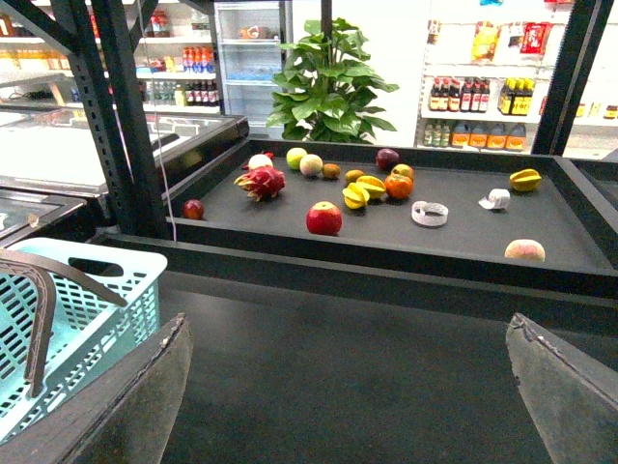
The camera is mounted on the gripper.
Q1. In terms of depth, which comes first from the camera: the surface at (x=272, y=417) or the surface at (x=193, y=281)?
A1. The surface at (x=272, y=417).

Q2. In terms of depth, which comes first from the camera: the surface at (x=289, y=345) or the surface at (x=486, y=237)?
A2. The surface at (x=289, y=345).

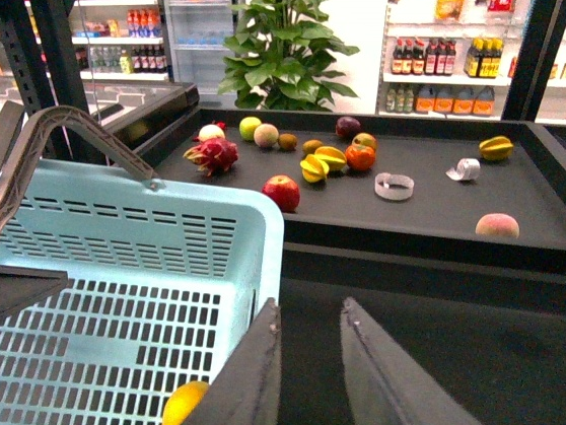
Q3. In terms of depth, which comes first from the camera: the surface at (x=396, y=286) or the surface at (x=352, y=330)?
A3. The surface at (x=352, y=330).

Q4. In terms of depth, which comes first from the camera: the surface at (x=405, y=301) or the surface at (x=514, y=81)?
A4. The surface at (x=405, y=301).

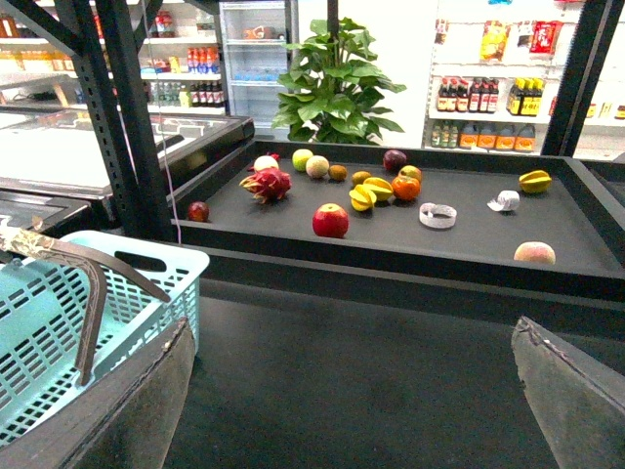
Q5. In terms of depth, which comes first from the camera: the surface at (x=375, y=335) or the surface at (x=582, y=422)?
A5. The surface at (x=582, y=422).

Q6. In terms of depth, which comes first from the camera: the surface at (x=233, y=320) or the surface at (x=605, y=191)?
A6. The surface at (x=233, y=320).

